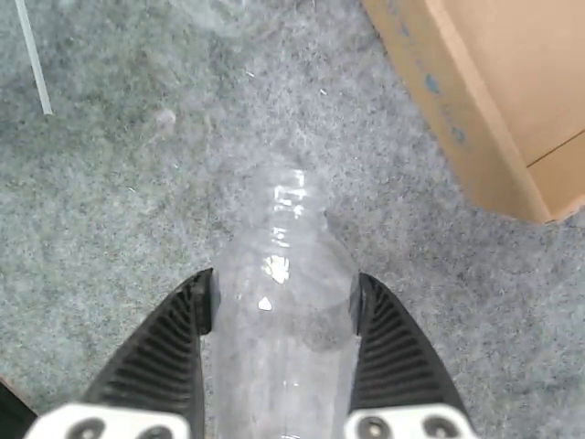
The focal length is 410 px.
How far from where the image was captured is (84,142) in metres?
0.185

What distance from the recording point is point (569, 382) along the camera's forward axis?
227 millimetres

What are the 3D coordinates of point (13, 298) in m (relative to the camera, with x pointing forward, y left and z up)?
(0.194, 0.136, -0.037)

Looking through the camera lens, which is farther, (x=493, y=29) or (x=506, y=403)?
(x=506, y=403)

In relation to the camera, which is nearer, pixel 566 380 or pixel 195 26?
pixel 195 26

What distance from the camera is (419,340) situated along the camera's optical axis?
9.9 centimetres

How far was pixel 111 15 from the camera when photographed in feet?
0.585

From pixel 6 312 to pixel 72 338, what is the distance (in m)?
0.032

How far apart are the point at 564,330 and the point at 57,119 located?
27.3cm

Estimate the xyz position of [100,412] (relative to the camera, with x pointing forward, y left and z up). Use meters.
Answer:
(0.074, 0.036, -0.034)

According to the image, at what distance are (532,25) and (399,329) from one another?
170 millimetres

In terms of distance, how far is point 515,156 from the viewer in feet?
0.464

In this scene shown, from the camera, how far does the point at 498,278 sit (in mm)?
214

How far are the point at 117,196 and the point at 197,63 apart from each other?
2.77 inches

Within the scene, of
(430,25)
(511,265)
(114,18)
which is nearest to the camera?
(430,25)

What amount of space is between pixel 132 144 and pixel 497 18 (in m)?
0.176

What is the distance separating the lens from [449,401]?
0.269 ft

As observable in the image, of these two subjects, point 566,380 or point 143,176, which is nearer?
point 143,176

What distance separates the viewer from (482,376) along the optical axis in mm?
224

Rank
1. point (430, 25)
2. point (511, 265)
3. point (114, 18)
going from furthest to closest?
point (511, 265), point (114, 18), point (430, 25)

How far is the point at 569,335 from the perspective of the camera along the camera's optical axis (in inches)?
8.78

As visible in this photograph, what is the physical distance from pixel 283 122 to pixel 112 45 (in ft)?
0.265

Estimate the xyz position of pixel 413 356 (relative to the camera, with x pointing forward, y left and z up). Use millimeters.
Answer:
(95, -26, -31)
